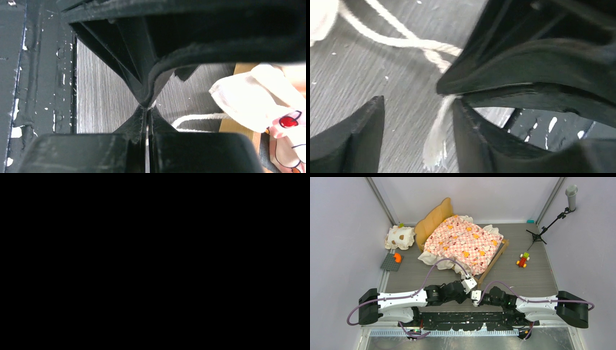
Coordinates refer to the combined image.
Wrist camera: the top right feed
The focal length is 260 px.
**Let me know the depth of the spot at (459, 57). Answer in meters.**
Around 0.162m.

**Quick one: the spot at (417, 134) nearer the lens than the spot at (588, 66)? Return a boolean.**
false

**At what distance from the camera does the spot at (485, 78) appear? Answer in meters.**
0.124m or so.

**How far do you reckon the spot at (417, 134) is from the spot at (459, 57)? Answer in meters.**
The distance is about 0.114m.

